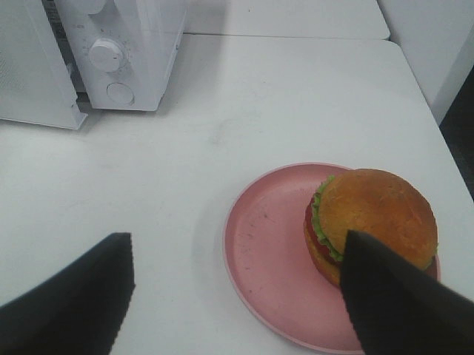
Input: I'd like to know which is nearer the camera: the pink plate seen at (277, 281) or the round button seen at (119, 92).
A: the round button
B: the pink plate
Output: B
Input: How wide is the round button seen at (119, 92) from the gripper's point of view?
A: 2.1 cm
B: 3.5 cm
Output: B
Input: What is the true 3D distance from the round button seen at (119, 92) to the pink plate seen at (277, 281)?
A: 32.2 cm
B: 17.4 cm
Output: A
